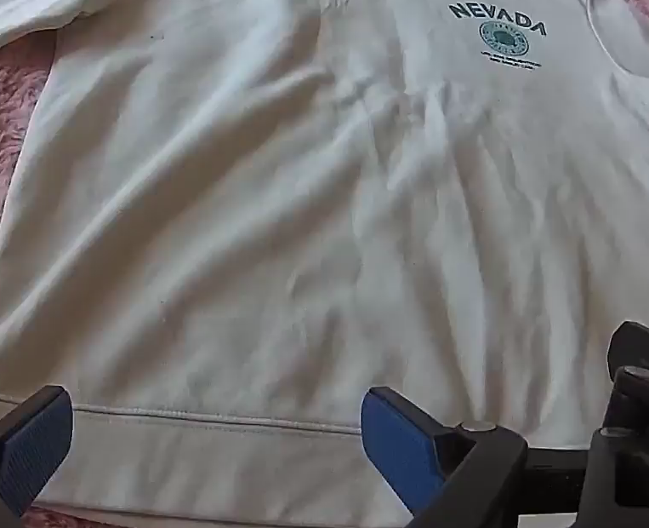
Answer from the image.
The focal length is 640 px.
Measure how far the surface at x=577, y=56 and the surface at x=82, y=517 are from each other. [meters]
Estimated: 0.518 meters.

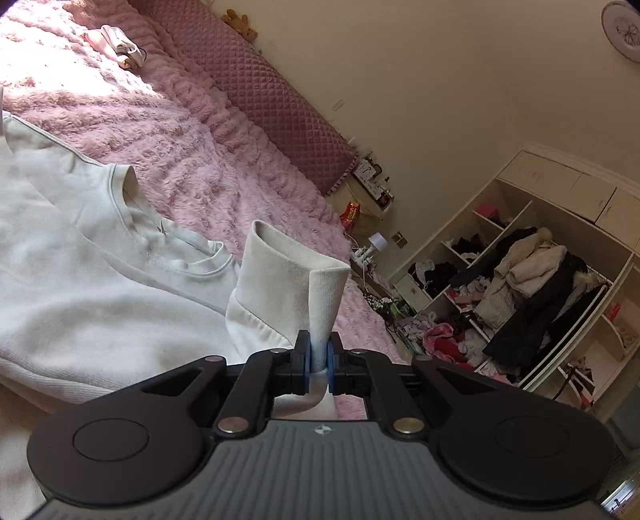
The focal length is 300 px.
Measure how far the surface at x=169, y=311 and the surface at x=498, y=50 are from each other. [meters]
Estimated: 3.013 meters.

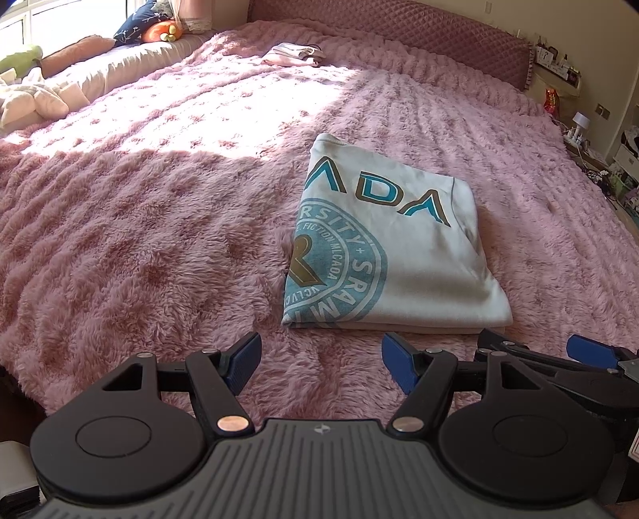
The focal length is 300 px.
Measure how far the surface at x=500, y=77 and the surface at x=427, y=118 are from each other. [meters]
Estimated: 1.367 meters.

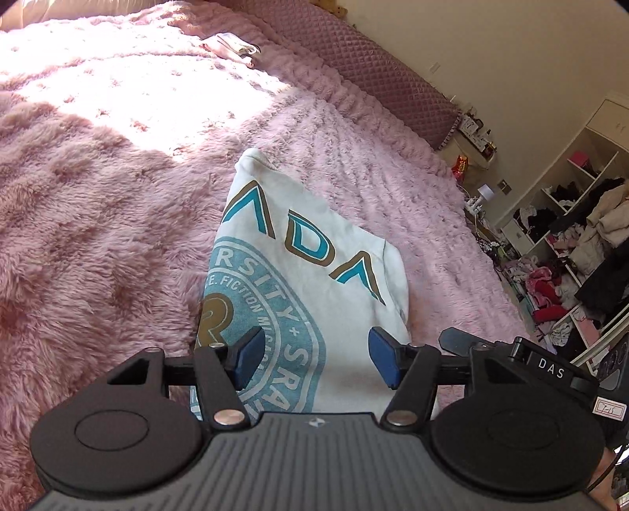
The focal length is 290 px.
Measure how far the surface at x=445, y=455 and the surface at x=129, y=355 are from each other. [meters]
Estimated: 0.206 meters.

